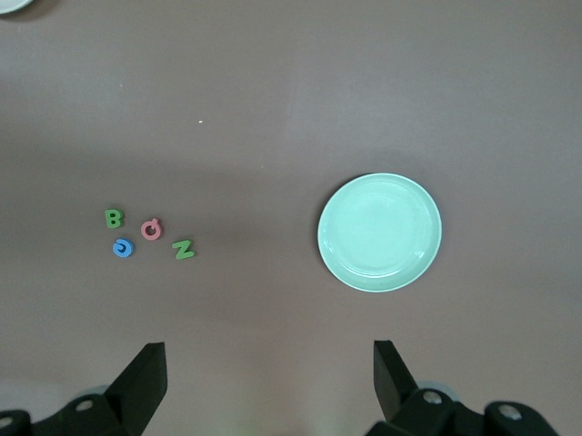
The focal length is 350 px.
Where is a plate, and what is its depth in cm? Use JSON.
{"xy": [380, 226], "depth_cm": 58.2}
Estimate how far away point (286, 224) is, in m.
0.587
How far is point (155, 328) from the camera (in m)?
0.631
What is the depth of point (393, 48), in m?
0.525
